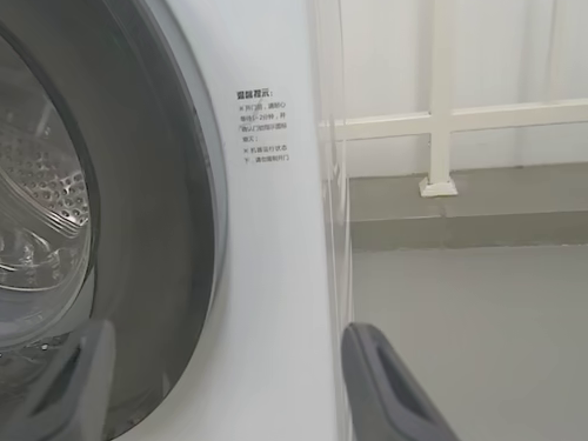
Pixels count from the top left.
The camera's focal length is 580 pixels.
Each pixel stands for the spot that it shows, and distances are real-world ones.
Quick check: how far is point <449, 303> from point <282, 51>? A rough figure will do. 779 mm
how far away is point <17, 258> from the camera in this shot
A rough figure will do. 455 mm
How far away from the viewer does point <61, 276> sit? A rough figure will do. 447 mm
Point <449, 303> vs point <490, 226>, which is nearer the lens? point <449, 303>
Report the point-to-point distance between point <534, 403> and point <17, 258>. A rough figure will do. 665 mm
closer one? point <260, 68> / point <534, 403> point <260, 68>
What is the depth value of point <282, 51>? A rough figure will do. 331 mm
